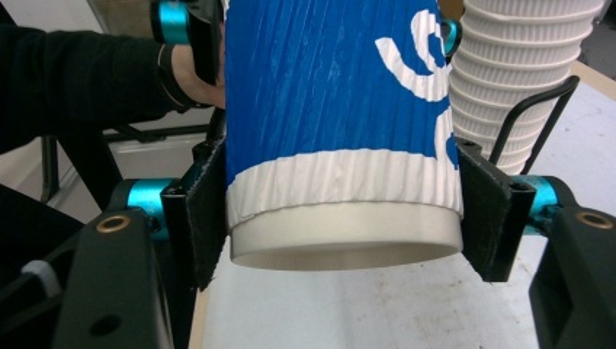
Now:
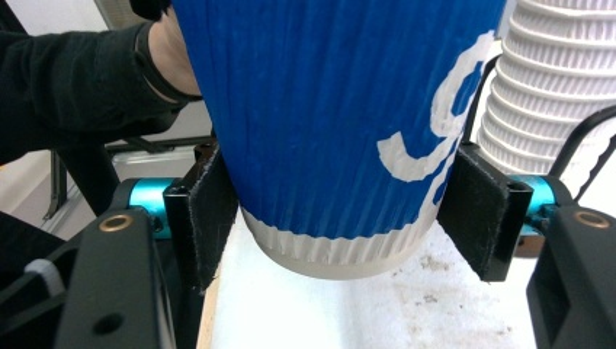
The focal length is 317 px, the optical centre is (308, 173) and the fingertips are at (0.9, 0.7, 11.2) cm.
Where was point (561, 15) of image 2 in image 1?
[495, 19]
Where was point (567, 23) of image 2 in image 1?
[499, 26]
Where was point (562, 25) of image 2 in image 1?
[496, 27]
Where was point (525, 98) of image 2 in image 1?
[472, 87]
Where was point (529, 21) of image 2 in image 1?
[473, 23]
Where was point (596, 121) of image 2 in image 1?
[523, 106]
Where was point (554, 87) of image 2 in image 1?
[493, 78]
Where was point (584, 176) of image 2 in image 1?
[526, 154]
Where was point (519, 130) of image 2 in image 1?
[469, 114]
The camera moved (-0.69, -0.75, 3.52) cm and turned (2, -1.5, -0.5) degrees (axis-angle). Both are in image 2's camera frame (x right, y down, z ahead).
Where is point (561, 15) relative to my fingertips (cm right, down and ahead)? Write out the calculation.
Same point in image 1: (495, 19)
Lens distortion: small
Corrected for the turn = (495, 19) rotated by (-2, 1.5, 0.5) degrees = (505, 32)
Parallax in x = 505 − 561 = -56 px
Pixels from centre = 505 − 308 = 197 px
Depth = (focal length × move right − pixels from centre × move ahead) ÷ parallax = (317 × (-0.69) − 197 × 3.52) ÷ (-56) = (-218.73 − 693.44) ÷ (-56) = -912.17 ÷ (-56) = 16.3 cm
Right of the camera ≈ 13.2 cm
Down from the camera ≈ -8.2 cm
From the fingertips = (right, down, depth) − fingertips = (13.2, -8.2, 16.3) − (0.9, 0.7, 11.2) = (12.3, -8.9, 5.1) cm
Would closing now pinch that exact spot? no
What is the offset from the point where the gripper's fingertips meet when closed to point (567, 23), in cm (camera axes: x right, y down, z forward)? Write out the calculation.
Same point in image 1: (499, 26)
Lens distortion: small
Corrected for the turn = (499, 26) rotated by (-2, 1.5, 0.5) degrees = (509, 39)
Parallax in x = 509 − 567 = -58 px
Pixels from centre = 509 − 308 = 201 px
Depth = (focal length × move right − pixels from centre × move ahead) ÷ parallax = (317 × (-0.69) − 201 × 3.52) ÷ (-58) = (-218.73 − 707.52) ÷ (-58) = -926.25 ÷ (-58) = 16.0 cm
Right of the camera = (x − centre x) × depth ÷ focal length = (567 − 308) × 16.0 ÷ 317 = 13.1 cm
Down from the camera = (y − centre y) × depth ÷ focal length = (23 − 173) × 16.0 ÷ 317 = -7.6 cm
From the fingertips = (right, down, depth) − fingertips = (13.1, -7.6, 16.0) − (0.9, 0.7, 11.2) = (12.2, -8.3, 4.8) cm
Would closing now pinch that exact spot? no
